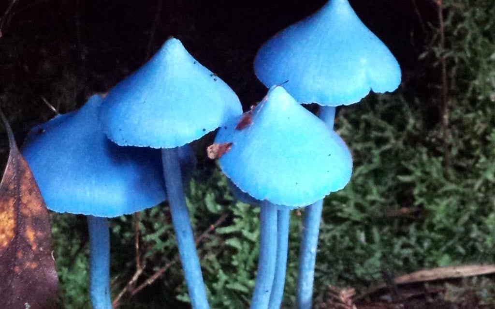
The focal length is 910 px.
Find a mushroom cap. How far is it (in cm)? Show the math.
Location: (91, 166)
Edge pixels: (27, 139), (164, 199)
Apparent size = √((164 − 27)² + (199 − 139)²) = 150 px
True size ≈ 2.9 cm
Depth = focal length × true size / apparent size = 910 × 2.9 / 150 = 17.6 cm
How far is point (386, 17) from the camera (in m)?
0.215
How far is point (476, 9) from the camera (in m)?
0.211
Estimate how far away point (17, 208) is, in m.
0.171
